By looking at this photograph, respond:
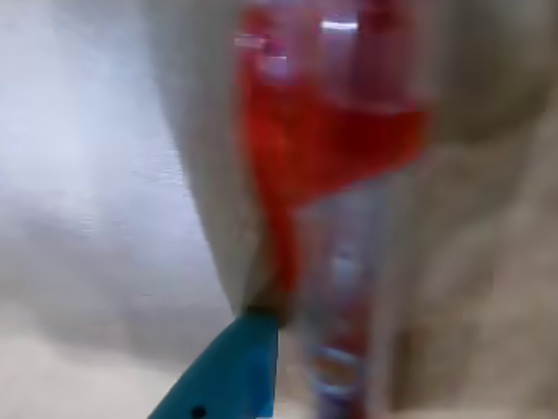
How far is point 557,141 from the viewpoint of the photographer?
11.7 centimetres

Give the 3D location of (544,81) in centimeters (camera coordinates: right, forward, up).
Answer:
(5.1, 11.1, 2.5)

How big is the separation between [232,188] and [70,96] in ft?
0.135

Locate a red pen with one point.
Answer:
[345,194]

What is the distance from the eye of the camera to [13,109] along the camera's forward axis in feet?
0.401

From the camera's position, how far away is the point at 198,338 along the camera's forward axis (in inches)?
5.77

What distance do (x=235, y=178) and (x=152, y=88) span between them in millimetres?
27

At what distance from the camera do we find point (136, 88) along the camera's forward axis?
0.118 m

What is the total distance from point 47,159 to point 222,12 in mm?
54

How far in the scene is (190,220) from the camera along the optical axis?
0.432 ft

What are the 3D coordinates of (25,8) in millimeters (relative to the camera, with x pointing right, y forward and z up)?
(-52, 112, 41)

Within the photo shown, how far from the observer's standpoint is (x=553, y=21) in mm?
106

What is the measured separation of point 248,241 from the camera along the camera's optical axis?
13.2 centimetres

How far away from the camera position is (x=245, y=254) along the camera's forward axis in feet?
0.439
